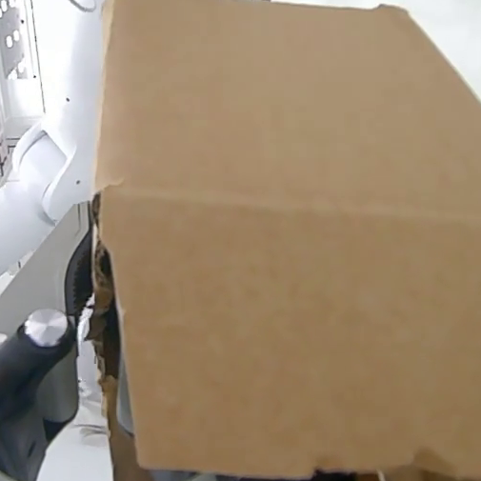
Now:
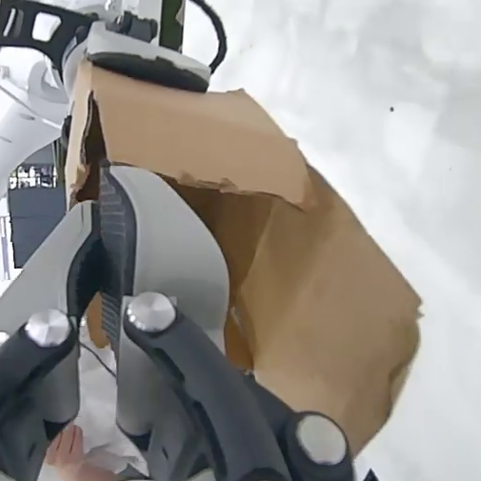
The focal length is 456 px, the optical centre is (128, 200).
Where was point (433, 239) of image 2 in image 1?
out of view
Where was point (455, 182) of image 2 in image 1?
out of view
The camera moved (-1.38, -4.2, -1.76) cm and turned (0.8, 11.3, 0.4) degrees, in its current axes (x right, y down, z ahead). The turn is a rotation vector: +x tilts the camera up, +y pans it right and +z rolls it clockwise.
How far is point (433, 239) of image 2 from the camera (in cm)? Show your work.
Match in image 1: out of view, so can't triangulate
Estimated depth: about 26.1 cm
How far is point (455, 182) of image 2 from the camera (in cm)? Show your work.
Match in image 1: out of view, so can't triangulate
Estimated depth: about 24.4 cm
